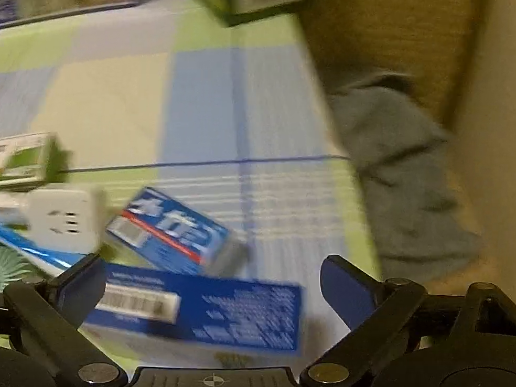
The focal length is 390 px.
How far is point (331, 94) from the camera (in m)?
0.641
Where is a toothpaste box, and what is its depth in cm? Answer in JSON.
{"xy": [172, 228], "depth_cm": 26.3}
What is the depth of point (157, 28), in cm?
49.1
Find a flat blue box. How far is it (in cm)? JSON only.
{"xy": [198, 307], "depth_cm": 19.1}
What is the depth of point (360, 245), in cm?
27.7
